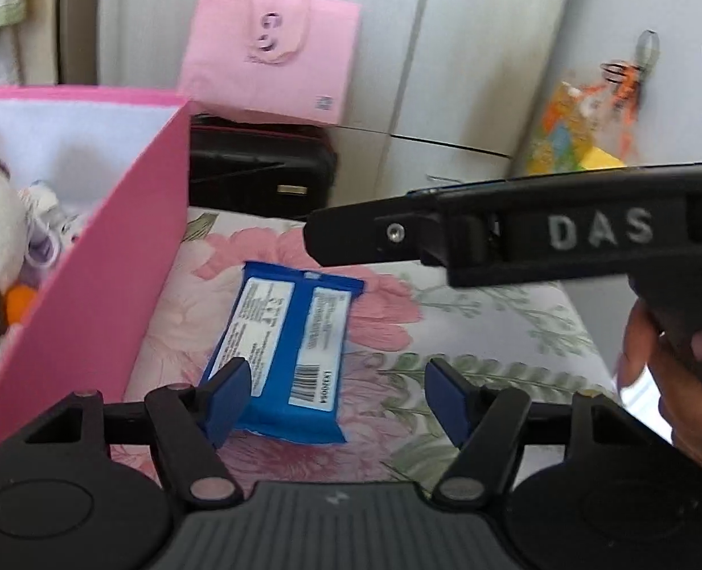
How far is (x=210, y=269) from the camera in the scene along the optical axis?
11.25 inches

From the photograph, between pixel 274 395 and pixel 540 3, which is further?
pixel 540 3

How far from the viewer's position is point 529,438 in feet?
0.304

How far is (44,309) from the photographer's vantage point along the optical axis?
10.6 cm

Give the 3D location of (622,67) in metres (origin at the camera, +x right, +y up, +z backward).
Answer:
(0.480, 0.370, -0.558)

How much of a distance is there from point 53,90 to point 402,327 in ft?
1.006

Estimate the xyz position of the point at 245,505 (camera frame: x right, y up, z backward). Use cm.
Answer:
(-1.6, -3.4, -5.8)

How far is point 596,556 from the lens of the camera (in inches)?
1.68

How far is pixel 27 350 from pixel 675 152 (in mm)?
761

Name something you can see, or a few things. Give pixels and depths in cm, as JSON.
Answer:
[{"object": "blue packet", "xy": [284, 348], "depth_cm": 22.3}, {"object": "open pink box", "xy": [102, 269], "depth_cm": 15.1}, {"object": "floral bedspread", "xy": [472, 326], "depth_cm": 30.4}]

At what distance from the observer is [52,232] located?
8.72 inches

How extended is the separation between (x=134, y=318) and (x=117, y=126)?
0.148 meters

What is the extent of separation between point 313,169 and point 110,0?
594 mm

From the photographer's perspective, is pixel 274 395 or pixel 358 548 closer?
pixel 358 548

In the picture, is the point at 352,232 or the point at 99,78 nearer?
the point at 352,232

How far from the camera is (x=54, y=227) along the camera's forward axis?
0.744 feet

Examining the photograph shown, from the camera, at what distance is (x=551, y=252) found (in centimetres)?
7.2

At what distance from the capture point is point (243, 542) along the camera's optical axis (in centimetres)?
4.9
